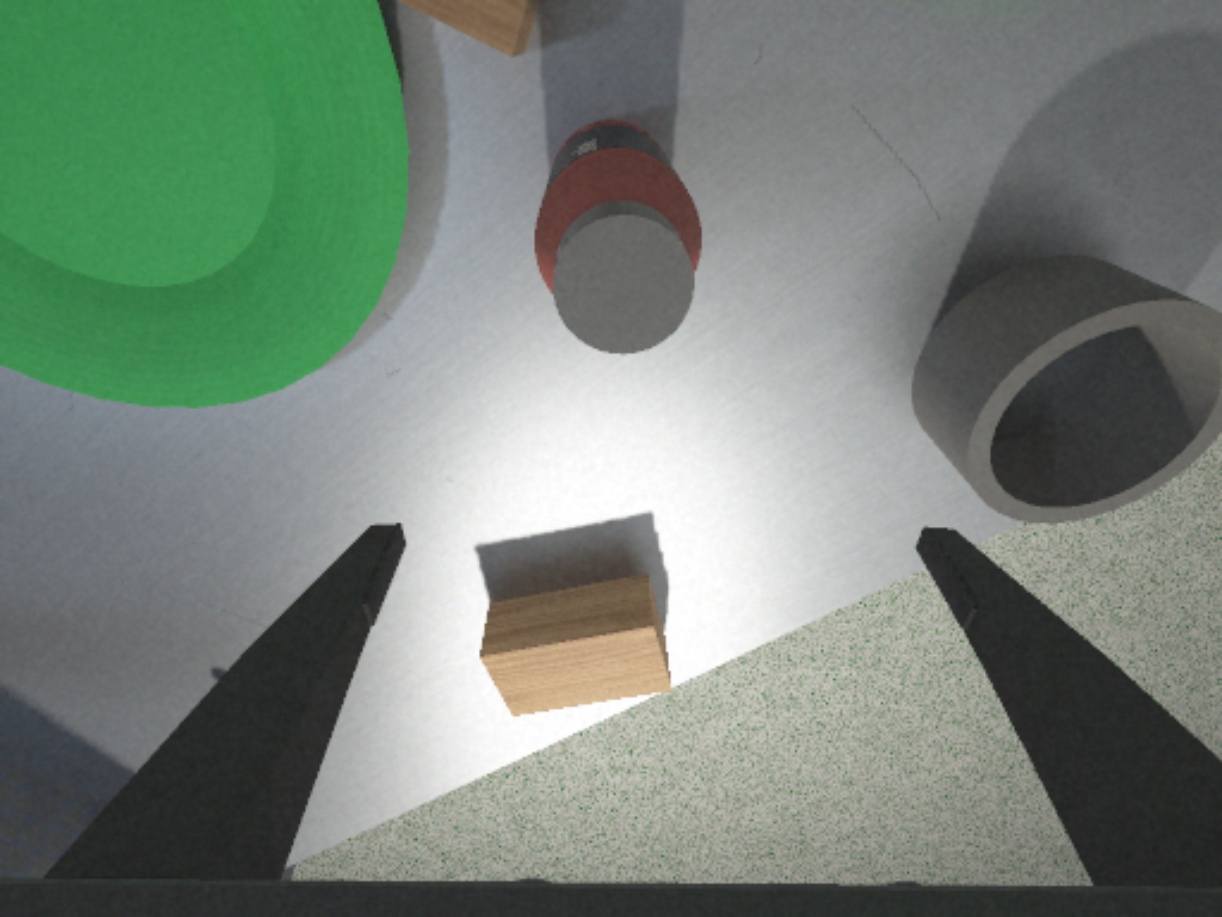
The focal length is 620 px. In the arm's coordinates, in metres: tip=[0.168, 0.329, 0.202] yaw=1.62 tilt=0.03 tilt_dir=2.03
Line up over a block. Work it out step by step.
Block: pixel (576, 645)
Spot straight below the gripper: (627, 294)
Error right in the picture ≈ -0.023 m
Error up in the picture ≈ -0.163 m
Picture right, in the arm's axes = (cos(yaw), sin(yaw)) = (cos(1.62), sin(1.62)) = (-0.049, 0.999)
Picture up, in the arm's axes = (-sin(yaw), cos(yaw)) = (-0.999, -0.049)
Move = error right × picture right + error up × picture up = -0.023 × (-0.049, 0.999) + (-0.163) × (-0.999, -0.049) = (0.164, -0.015) m
Goal = tip + move = (0.168, 0.329) + (0.164, -0.015) = (0.332, 0.314) m
Length of the move = √(0.164² + (-0.015)²) = 0.165 m
Lined up to begin with (within 0.02 m)? 0.165 ≥ 0.02, so no
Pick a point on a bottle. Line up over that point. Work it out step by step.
Bottle: pixel (616, 242)
Spot straight below the gripper: (627, 294)
Error right in the picture ≈ -0.009 m
Error up in the picture ≈ 0.047 m
Picture right, in the arm's axes = (cos(yaw), sin(yaw)) = (cos(1.62), sin(1.62)) = (-0.049, 0.999)
Picture up, in the arm's axes = (-sin(yaw), cos(yaw)) = (-0.999, -0.049)
Move = error right × picture right + error up × picture up = -0.009 × (-0.049, 0.999) + 0.047 × (-0.999, -0.049) = (-0.047, -0.011) m
Goal = tip + move = (0.168, 0.329) + (-0.047, -0.011) = (0.121, 0.318) m
Length of the move = √((-0.047)² + (-0.011)²) = 0.048 m
Lined up to begin with (within 0.02 m)? 0.048 ≥ 0.02, so no
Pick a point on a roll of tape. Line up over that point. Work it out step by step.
Roll of tape: pixel (1106, 431)
Spot straight below the gripper: (627, 294)
Error right in the picture ≈ 0.199 m
Error up in the picture ≈ -0.052 m
Picture right, in the arm's axes = (cos(yaw), sin(yaw)) = (cos(1.62), sin(1.62)) = (-0.049, 0.999)
Picture up, in the arm's axes = (-sin(yaw), cos(yaw)) = (-0.999, -0.049)
Move = error right × picture right + error up × picture up = 0.199 × (-0.049, 0.999) + (-0.052) × (-0.999, -0.049) = (0.042, 0.201) m
Goal = tip + move = (0.168, 0.329) + (0.042, 0.201) = (0.210, 0.530) m
Length of the move = √(0.042² + 0.201²) = 0.205 m
Lined up to begin with (within 0.02 m)? 0.205 ≥ 0.02, so no
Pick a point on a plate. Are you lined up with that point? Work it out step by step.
Plate: pixel (194, 192)
Spot straight below the gripper: (627, 294)
Error right in the picture ≈ -0.148 m
Error up in the picture ≈ 0.037 m
Picture right, in the arm's axes = (cos(yaw), sin(yaw)) = (cos(1.62), sin(1.62)) = (-0.049, 0.999)
Picture up, in the arm's axes = (-sin(yaw), cos(yaw)) = (-0.999, -0.049)
Move = error right × picture right + error up × picture up = -0.148 × (-0.049, 0.999) + 0.037 × (-0.999, -0.049) = (-0.030, -0.150) m
Goal = tip + move = (0.168, 0.329) + (-0.030, -0.150) = (0.138, 0.179) m
Length of the move = √((-0.030)² + (-0.150)²) = 0.153 m
Lined up (within 0.02 m)? 0.153 ≥ 0.02, so no
